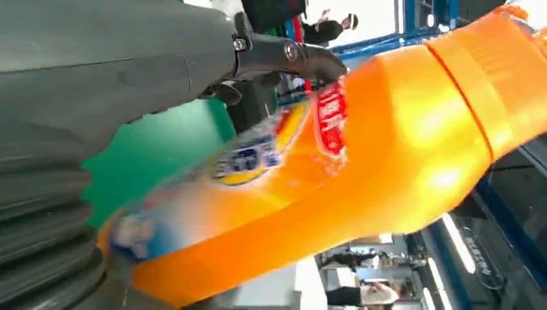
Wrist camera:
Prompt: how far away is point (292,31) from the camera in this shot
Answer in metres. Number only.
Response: 2.161

